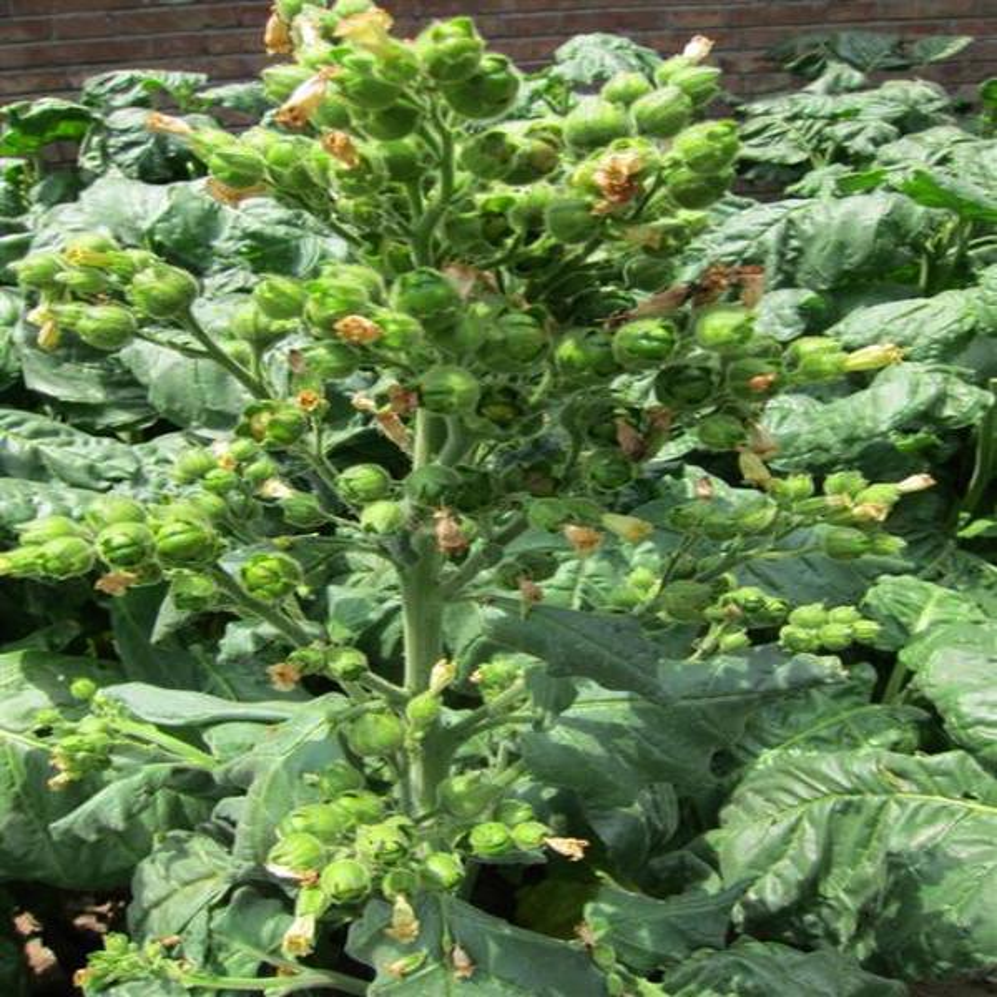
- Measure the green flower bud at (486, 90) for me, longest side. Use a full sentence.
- The estimate for the length of the green flower bud at (486, 90) is 0.6 in.
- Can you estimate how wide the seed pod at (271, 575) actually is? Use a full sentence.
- The breadth of the seed pod at (271, 575) is about 0.6 in.
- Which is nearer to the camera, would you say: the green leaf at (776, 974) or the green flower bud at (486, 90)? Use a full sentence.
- Of the two, the green leaf at (776, 974) and the green flower bud at (486, 90), the one nearest the camera is the green flower bud.
